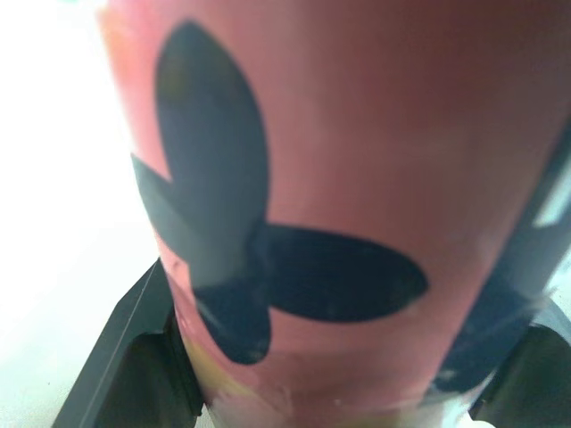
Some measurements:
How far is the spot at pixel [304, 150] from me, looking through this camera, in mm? 39 mm.
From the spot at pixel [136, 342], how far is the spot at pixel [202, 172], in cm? 3 cm.
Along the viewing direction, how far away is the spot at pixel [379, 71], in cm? 3 cm.
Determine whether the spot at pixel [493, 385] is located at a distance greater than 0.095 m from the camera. Nope.
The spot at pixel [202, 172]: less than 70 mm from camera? Yep.
